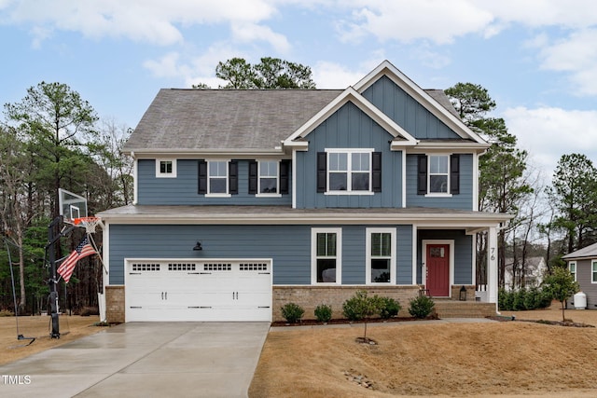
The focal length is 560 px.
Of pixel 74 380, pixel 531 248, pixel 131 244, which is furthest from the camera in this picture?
pixel 531 248

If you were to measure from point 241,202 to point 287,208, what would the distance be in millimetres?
2019

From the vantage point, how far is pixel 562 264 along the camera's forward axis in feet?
134

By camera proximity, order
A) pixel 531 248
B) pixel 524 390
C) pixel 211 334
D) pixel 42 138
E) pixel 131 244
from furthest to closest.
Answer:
pixel 531 248, pixel 42 138, pixel 131 244, pixel 211 334, pixel 524 390

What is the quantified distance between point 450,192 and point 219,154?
28.8ft

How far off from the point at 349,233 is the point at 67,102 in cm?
2325

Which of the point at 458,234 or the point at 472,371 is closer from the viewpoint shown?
the point at 472,371

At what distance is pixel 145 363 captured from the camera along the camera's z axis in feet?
39.3

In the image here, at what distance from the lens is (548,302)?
95.1ft

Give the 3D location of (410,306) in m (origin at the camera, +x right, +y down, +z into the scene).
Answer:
(3.72, 3.55, 18.62)

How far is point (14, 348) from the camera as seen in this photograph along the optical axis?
48.3ft

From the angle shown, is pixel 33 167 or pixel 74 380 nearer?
pixel 74 380

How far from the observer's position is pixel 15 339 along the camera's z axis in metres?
16.6

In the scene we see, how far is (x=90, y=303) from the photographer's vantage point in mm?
40656

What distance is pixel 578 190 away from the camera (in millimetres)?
42562

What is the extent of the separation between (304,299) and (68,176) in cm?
2301

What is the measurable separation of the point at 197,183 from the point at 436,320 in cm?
1003

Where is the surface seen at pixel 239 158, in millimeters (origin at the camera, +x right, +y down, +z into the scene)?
(-2267, -1535, 21547)

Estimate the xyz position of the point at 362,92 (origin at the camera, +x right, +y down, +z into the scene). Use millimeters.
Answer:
(2444, -4067, 21531)

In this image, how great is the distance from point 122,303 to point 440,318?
35.3 ft

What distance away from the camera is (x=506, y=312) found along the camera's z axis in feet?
82.5

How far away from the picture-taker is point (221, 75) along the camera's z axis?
125 feet

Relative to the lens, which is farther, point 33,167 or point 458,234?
point 33,167
